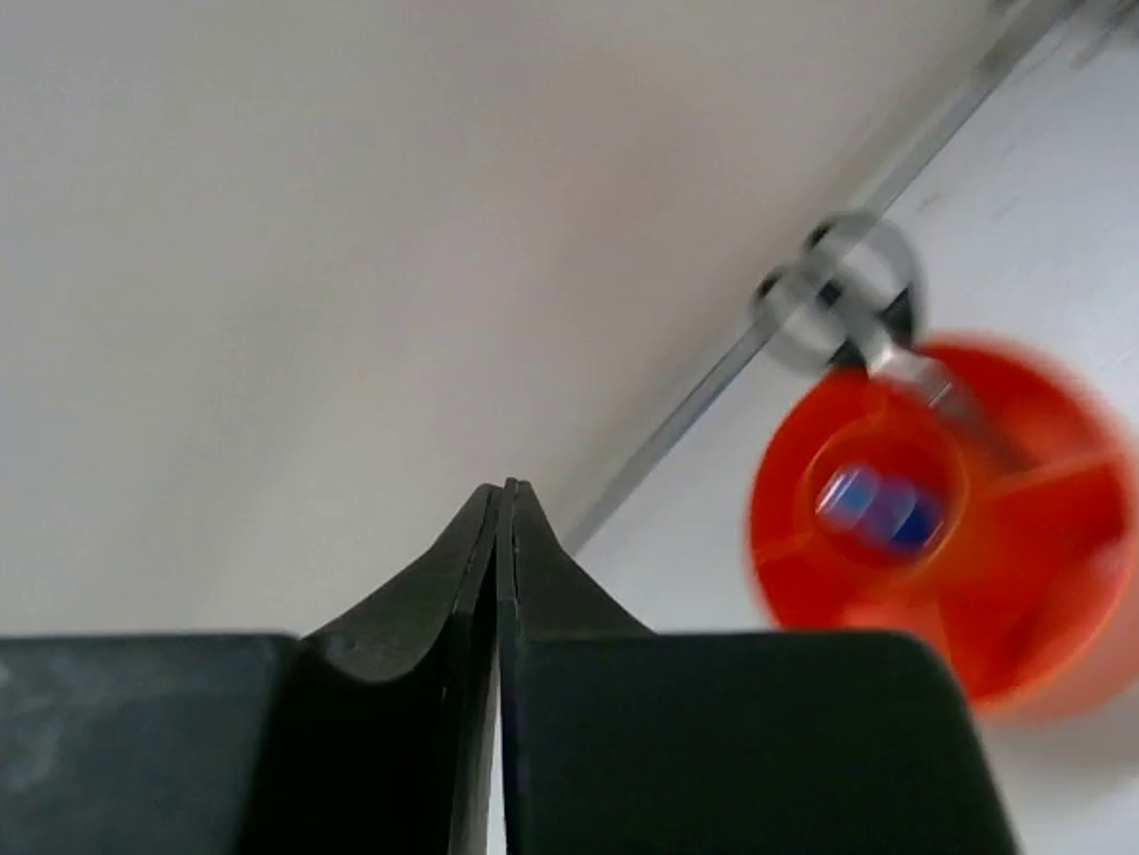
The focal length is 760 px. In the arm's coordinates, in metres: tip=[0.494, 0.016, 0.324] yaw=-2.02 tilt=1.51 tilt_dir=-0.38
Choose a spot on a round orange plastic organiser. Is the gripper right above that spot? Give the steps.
Round orange plastic organiser: at (1021, 591)
Spot straight below the gripper: (988, 676)
Offset right in the image ≈ 0.017 m
Offset up in the image ≈ 0.028 m
Image right, in the arm's axes = (cos(yaw), sin(yaw)) = (cos(-2.02), sin(-2.02)) = (-0.434, -0.901)
Image up, in the arm's axes = (-sin(yaw), cos(yaw)) = (0.901, -0.434)
Move = offset right * image right + offset up * image up = 0.017 * (-0.434, -0.901) + 0.028 * (0.901, -0.434) = (0.018, -0.027) m
Goal = tip + move = (0.494, 0.016) + (0.018, -0.027) = (0.512, -0.011) m
Distance to move = sqrt(0.018^2 + (-0.027)^2) = 0.032 m
Lined up (within 0.02 m)? 0.032 >= 0.02, so no
